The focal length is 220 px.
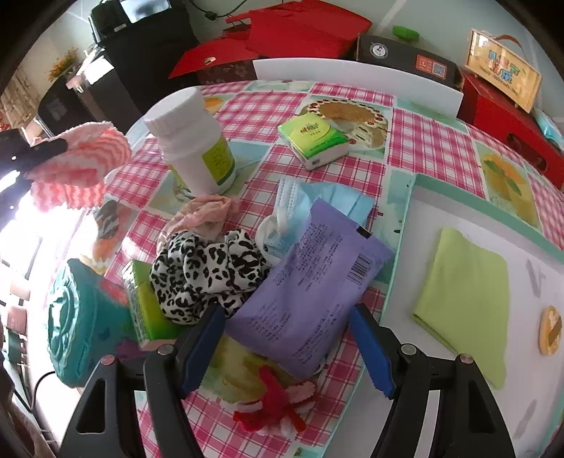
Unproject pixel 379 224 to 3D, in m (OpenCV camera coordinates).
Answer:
(0.073, -0.018, 0.158)

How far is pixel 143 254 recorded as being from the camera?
0.184 meters

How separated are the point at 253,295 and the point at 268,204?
96 mm

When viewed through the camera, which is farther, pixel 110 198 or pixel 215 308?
pixel 110 198

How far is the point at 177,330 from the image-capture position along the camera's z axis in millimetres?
121

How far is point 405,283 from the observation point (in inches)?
5.24

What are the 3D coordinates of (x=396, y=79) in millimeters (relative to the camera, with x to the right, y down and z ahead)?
(182, -278, 239)

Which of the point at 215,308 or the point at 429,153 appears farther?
the point at 429,153

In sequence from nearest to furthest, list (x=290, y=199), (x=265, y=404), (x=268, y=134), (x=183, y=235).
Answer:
(x=265, y=404)
(x=183, y=235)
(x=290, y=199)
(x=268, y=134)

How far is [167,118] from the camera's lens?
11.4 cm

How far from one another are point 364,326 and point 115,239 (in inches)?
10.47

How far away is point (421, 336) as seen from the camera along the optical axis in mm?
116

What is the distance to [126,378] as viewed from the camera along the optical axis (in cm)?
5.4

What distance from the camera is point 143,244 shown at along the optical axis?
18.9 centimetres

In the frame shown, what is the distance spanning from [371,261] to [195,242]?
0.106 m

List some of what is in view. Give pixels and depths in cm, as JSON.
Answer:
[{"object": "pink scrunchie", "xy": [201, 215], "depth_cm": 15.4}, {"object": "red yarn bow", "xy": [279, 402], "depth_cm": 9.9}, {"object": "folded green cloth", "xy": [465, 299], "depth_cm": 11.3}, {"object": "leopard-print scrunchie", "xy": [208, 275], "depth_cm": 11.4}, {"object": "green tissue pack", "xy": [314, 141], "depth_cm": 17.9}, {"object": "blue face mask", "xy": [317, 201], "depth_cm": 12.8}]

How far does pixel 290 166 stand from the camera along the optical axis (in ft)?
0.656

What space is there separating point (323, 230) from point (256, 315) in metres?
0.062
